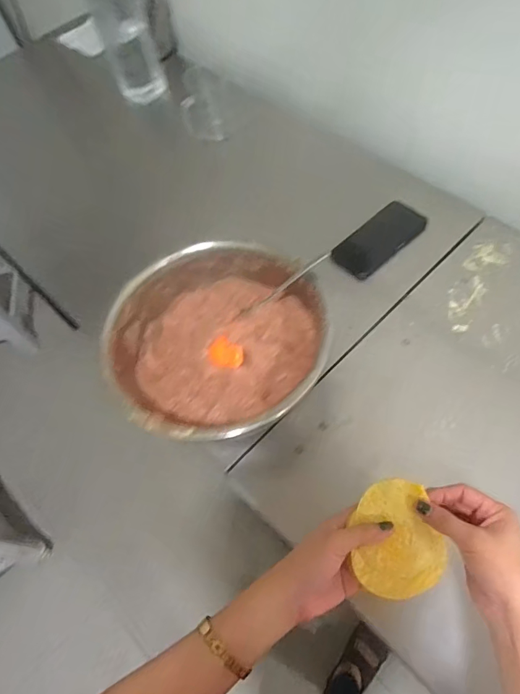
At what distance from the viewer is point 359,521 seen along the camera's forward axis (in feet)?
1.250

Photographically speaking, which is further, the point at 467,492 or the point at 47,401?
the point at 47,401

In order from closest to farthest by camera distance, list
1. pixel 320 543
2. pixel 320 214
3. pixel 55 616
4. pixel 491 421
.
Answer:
pixel 320 543 → pixel 491 421 → pixel 320 214 → pixel 55 616

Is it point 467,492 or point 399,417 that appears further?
point 399,417

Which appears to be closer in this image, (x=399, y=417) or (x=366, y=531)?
(x=366, y=531)

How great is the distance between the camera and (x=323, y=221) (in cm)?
88.9

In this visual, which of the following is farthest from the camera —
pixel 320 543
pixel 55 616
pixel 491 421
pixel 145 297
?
pixel 55 616

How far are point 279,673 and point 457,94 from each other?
1342 millimetres

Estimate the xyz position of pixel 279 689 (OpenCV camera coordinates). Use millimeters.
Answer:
(50, 874, 1041)

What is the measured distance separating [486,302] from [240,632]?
1.829 ft

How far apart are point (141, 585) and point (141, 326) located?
106.0 centimetres

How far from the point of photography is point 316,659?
1.063 metres

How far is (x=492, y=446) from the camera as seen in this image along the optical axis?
538 millimetres

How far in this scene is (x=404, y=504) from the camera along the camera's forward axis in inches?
14.89

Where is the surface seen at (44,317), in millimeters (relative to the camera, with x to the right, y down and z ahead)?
(-822, -105, 1801)

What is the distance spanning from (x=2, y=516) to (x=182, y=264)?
112.0 centimetres

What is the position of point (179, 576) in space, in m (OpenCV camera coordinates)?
(-0.244, 0.710, 1.321)

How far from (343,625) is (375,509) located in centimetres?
92.9

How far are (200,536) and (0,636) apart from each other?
608 mm

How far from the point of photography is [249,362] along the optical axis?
53.4 centimetres

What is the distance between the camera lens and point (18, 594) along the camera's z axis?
1301mm

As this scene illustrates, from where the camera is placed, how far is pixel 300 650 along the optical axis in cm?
108.3

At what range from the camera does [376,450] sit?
0.562m
